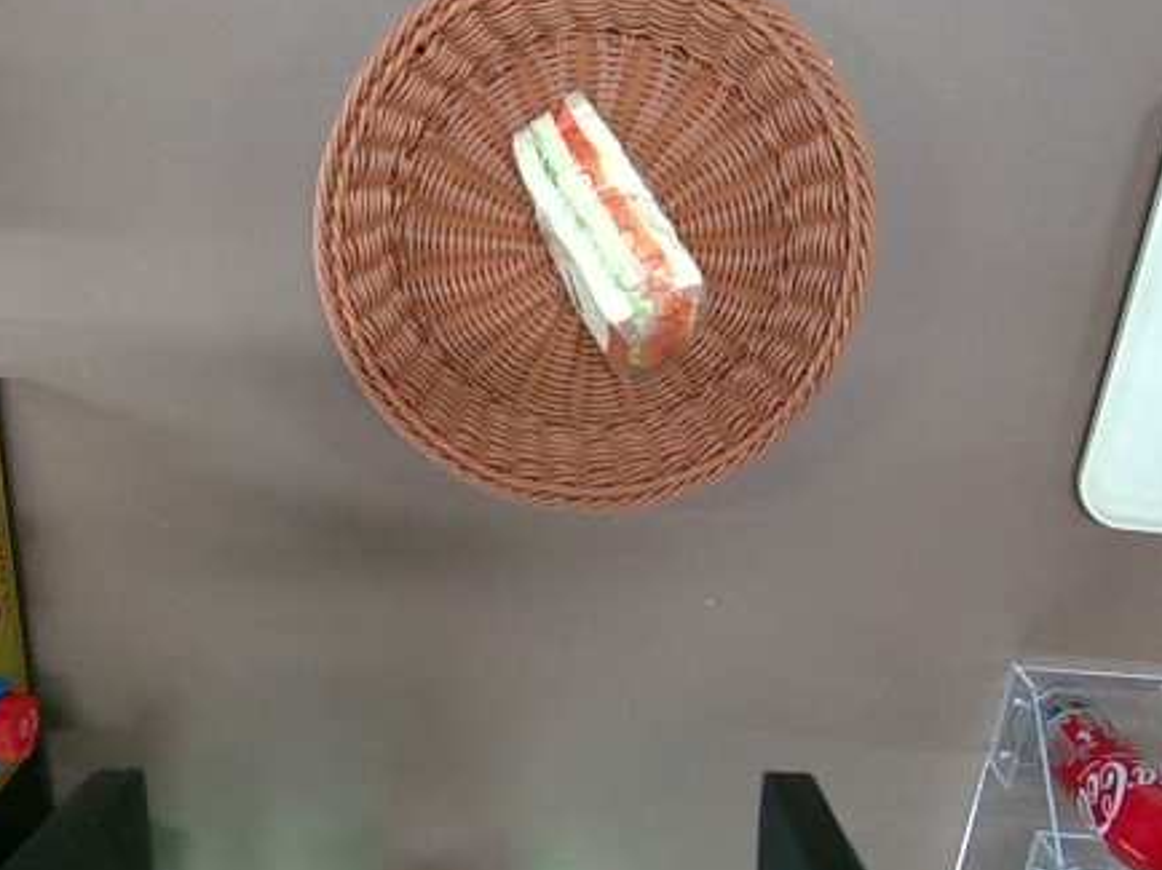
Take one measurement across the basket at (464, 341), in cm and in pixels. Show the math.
True span ≈ 28.8 cm
Edges: (317, 223), (871, 223)
Span in pixels = 871 − 317 = 554 px
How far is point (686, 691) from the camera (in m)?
0.690
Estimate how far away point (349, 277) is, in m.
0.558
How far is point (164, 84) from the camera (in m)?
0.573
